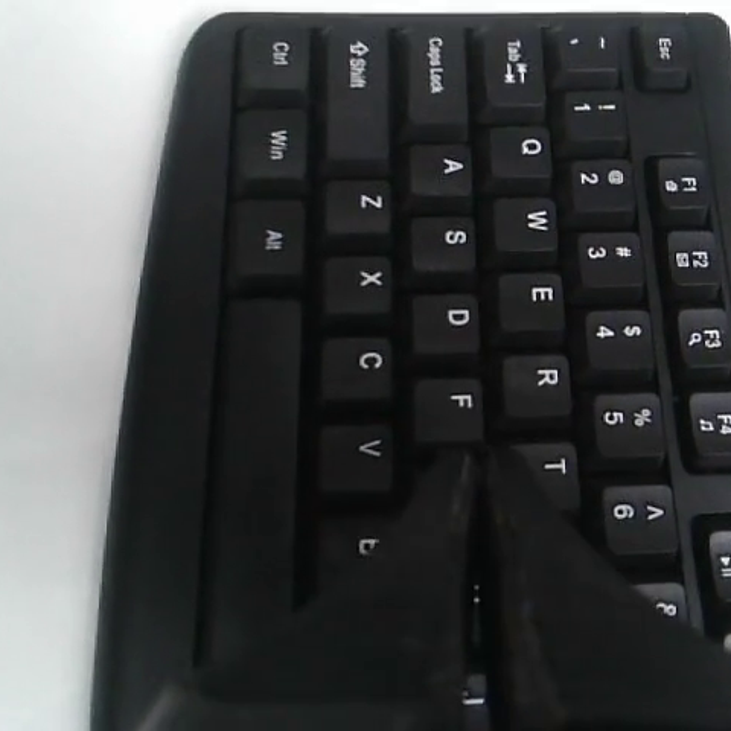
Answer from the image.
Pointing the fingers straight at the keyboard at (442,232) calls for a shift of 0.7 centimeters left and 3.6 centimeters up.
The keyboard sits 16.9 centimeters from the camera.
